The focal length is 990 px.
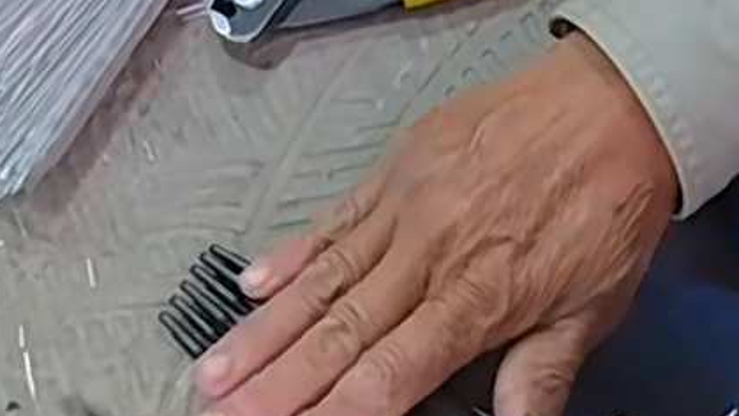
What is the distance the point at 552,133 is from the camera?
0.891 feet

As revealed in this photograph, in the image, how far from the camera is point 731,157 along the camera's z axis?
0.883ft

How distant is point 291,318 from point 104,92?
10.9 centimetres

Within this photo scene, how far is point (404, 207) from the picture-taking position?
11.10 inches

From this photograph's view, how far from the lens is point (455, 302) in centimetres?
26.8

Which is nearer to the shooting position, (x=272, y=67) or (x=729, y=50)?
(x=729, y=50)

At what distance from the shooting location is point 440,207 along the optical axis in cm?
27.2

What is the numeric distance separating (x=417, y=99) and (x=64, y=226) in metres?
0.120

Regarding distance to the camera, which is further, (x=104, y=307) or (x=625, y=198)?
(x=104, y=307)

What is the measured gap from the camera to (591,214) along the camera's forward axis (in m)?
0.264

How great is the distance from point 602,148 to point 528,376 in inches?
2.56

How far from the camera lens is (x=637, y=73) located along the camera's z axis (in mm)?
264

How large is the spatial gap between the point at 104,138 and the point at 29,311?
0.060 metres

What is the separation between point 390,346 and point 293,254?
4.6 centimetres

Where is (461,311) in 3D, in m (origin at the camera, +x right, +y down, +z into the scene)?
(0.025, 0.028, 0.268)

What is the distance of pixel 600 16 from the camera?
277 mm

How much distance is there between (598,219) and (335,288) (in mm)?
78

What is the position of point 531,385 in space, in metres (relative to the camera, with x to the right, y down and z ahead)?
(0.043, 0.047, 0.265)

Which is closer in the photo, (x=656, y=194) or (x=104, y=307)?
(x=656, y=194)

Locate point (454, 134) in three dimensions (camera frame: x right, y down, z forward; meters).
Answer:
(0.025, -0.021, 0.285)

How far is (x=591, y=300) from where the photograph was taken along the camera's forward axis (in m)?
0.269
